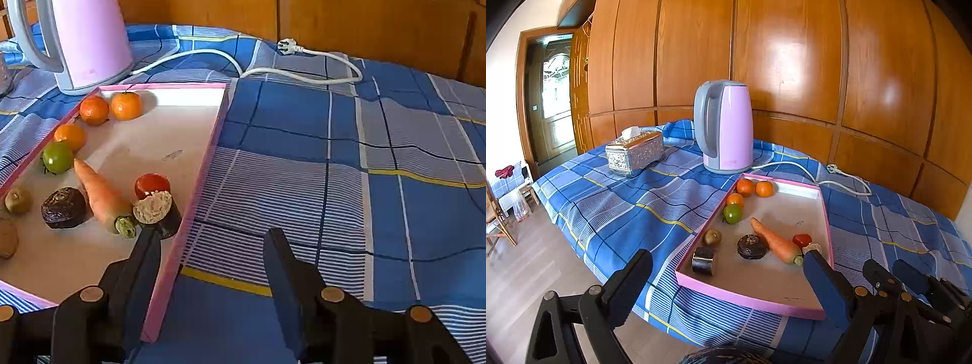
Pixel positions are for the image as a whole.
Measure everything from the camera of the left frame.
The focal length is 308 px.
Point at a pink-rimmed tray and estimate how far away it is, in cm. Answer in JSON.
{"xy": [212, 133], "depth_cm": 28.8}
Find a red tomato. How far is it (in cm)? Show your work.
Position in the image: (152, 184)
Edge pixels: (133, 189), (168, 180)
Span in pixels = √((168 − 133)² + (189 − 180)²) = 36 px
True span ≈ 3.0 cm
Distance from the camera = focal length × true span / span in pixels = 308 × 3.0 / 36 = 25.7 cm
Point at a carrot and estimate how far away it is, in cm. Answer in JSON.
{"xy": [100, 195], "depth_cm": 23.7}
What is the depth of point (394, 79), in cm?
43.8
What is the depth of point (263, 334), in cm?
16.7
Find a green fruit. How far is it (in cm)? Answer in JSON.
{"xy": [57, 157], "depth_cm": 29.2}
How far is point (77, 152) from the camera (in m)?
0.331
